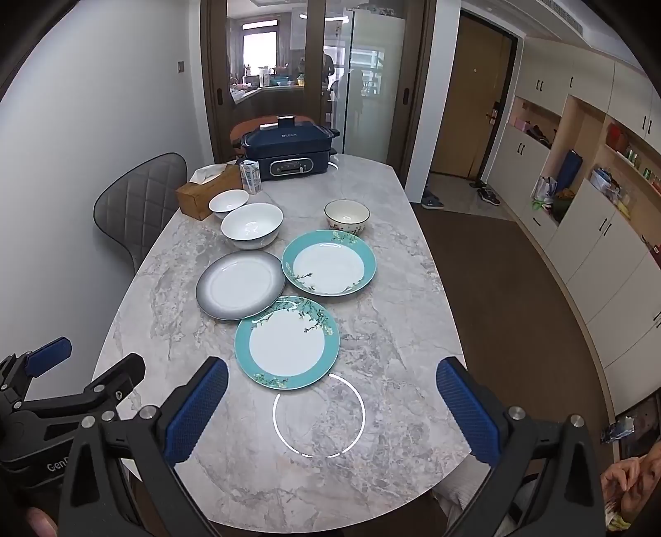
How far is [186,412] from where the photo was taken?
7.7cm

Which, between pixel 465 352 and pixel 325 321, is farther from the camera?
pixel 465 352

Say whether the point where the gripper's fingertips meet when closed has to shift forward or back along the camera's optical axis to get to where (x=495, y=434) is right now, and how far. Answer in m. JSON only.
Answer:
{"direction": "back", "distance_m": 0.067}

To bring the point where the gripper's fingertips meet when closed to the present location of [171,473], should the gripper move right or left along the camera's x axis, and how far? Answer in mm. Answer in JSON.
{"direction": "left", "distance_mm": 47}

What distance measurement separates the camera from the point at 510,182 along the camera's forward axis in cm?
225.9

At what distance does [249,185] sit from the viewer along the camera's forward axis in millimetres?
768

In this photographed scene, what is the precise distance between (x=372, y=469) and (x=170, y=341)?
446 millimetres

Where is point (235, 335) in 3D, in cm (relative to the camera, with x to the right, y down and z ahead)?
(-18.5, 9.3, 46.0)

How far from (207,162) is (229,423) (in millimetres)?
2055

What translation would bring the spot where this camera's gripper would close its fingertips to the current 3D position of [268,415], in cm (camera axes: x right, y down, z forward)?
(-10.3, 17.3, 23.8)

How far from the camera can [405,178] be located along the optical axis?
1970mm

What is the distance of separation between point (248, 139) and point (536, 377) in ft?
6.42

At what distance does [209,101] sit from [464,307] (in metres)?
2.32

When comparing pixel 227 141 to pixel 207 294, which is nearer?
pixel 207 294

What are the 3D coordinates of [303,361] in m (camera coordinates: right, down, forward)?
(-0.049, 0.129, 0.427)

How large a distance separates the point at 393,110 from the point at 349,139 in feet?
1.50

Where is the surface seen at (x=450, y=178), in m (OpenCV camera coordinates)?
(1.517, -1.379, 2.767)

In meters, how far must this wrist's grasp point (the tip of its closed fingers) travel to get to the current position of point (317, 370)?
0.30

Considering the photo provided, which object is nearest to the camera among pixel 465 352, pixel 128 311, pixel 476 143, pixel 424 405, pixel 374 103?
pixel 424 405

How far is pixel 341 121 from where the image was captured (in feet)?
5.75

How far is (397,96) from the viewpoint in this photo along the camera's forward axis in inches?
58.46

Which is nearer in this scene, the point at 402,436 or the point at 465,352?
the point at 402,436

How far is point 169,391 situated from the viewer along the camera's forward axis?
0.37 m

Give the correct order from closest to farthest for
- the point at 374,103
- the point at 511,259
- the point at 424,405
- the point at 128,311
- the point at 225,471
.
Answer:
the point at 225,471
the point at 424,405
the point at 128,311
the point at 374,103
the point at 511,259

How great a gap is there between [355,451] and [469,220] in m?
2.40

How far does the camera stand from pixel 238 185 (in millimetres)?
767

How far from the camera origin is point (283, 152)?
0.77 meters
